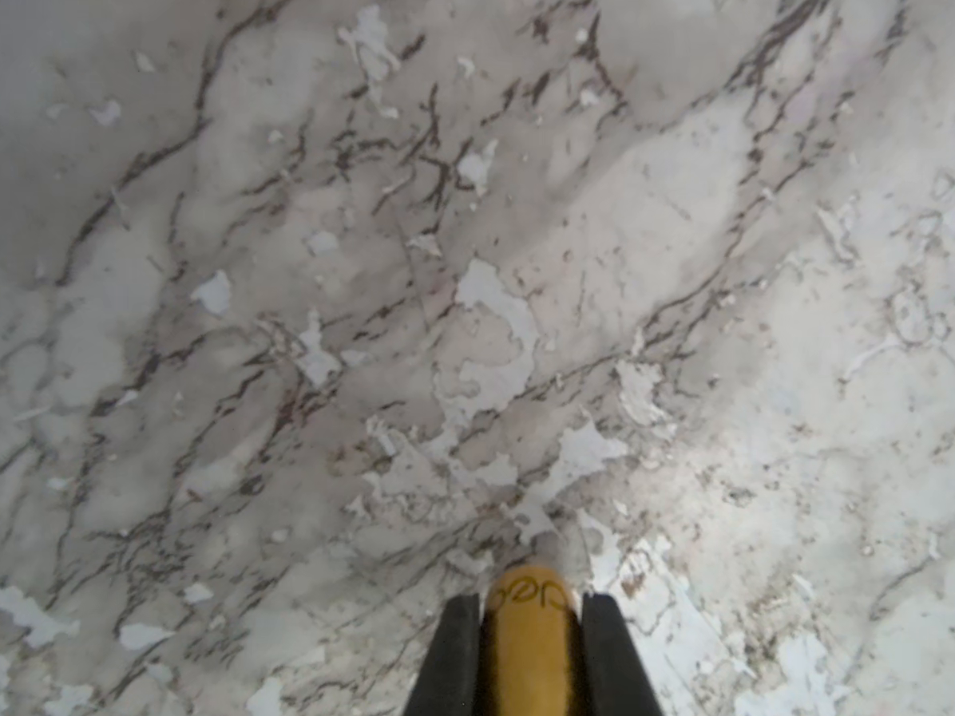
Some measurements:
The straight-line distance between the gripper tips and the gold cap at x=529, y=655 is 18 mm.
